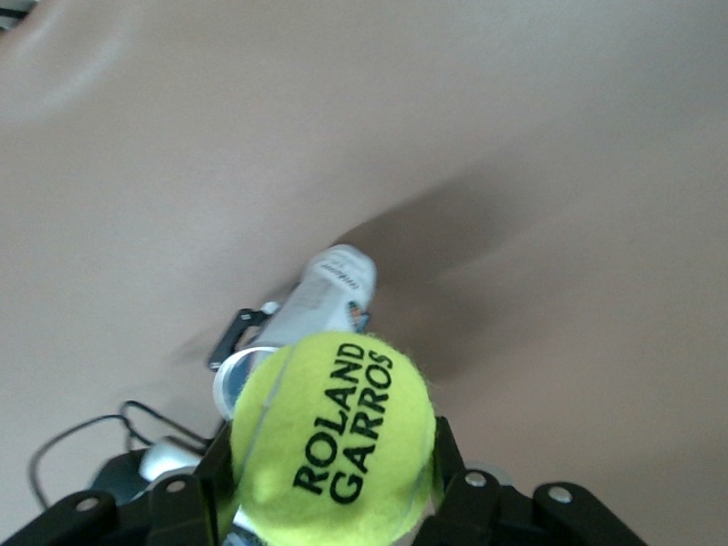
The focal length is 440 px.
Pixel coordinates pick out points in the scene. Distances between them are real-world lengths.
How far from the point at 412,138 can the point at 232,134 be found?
0.178 m

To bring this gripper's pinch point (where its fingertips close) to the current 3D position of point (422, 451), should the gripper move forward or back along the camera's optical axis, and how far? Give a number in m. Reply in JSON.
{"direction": "back", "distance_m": 0.042}

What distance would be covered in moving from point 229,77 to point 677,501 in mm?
683

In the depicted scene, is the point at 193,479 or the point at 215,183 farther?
the point at 215,183

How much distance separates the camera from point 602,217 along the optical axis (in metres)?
0.403

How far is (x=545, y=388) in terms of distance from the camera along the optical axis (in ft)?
1.602

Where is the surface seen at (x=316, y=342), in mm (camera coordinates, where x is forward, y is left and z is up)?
(133, 15, -21)

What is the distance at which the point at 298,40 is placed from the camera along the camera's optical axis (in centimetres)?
39.0

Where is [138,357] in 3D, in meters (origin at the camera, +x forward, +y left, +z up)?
(0.582, 0.304, -0.110)

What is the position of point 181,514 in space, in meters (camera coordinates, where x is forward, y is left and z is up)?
(0.099, 0.042, -0.054)

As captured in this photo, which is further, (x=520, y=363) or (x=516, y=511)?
(x=520, y=363)

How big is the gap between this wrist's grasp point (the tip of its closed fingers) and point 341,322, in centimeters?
14.9

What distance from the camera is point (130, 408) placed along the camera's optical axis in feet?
2.057

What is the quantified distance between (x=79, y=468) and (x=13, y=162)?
49.4 centimetres

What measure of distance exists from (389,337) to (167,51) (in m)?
0.364

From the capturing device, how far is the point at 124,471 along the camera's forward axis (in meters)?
0.332

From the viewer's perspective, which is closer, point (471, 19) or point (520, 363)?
point (471, 19)

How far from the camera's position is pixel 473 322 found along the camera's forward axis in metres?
0.472

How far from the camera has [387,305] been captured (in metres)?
0.481

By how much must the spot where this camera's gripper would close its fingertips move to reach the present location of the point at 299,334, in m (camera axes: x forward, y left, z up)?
(0.114, 0.031, 0.022)

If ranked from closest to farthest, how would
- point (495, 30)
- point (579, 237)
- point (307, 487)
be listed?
1. point (307, 487)
2. point (495, 30)
3. point (579, 237)

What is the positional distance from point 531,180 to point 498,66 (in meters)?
0.103

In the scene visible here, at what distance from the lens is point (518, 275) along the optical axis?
0.441 meters

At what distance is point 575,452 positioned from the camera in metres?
0.516

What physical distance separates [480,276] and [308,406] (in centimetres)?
36.0

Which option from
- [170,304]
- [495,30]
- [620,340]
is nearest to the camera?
[495,30]

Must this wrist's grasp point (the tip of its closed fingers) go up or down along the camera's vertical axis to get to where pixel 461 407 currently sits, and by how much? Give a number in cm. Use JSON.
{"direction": "down", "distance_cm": 9.7}
